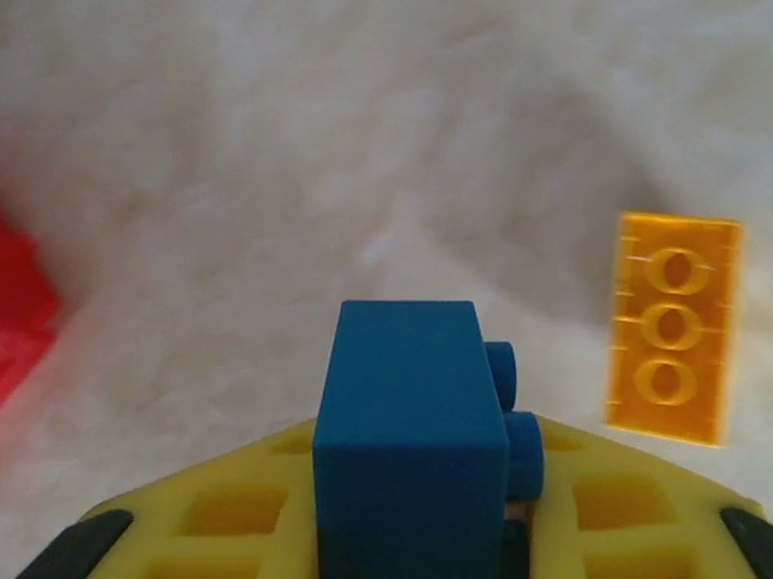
### What is the length of the orange brick located at [676, 260] at its widest or tallest, whichever is longer?
2.5 inches.

### Which one is farther, camera-wise: the orange brick located at [676, 260] or the small blue studded plastic brick located at [423, 453]?
The orange brick.

